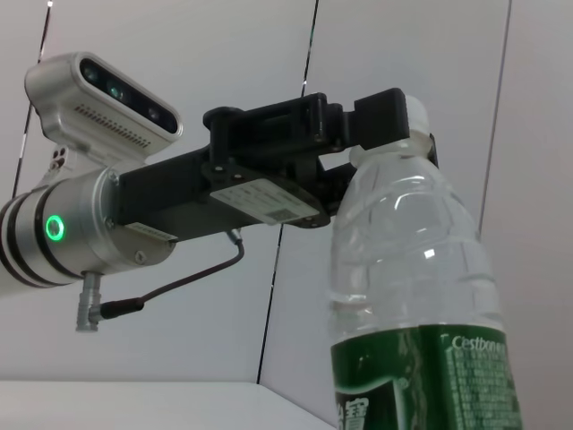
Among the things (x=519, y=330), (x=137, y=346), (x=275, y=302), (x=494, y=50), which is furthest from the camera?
(x=275, y=302)

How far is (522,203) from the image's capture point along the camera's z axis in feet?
1.77

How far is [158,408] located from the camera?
67.9 centimetres

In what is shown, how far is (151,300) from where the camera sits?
31.40 inches

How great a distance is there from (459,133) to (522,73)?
3.55 inches

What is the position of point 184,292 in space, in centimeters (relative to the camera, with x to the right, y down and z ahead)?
(-16.3, 11.5, 82.3)

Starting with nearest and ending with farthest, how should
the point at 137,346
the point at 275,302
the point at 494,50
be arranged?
the point at 494,50
the point at 137,346
the point at 275,302

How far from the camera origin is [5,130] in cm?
69.1

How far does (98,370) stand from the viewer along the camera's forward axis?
76.4cm

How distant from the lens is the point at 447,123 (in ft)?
2.09

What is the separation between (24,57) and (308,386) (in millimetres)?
582

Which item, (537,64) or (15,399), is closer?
(537,64)

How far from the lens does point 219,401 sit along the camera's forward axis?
754mm

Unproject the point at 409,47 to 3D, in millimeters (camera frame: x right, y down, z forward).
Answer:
(153, -220, 712)

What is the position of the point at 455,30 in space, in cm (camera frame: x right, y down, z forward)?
(19.3, -22.1, 65.0)

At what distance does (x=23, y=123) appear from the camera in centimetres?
70.1

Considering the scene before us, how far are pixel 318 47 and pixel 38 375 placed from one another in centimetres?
64.4

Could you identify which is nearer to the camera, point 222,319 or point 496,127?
point 496,127

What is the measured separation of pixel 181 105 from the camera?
2.637ft

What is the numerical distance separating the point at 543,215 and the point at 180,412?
1.569ft

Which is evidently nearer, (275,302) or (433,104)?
(433,104)

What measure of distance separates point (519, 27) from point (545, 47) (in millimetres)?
45

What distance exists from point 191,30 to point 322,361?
518 mm
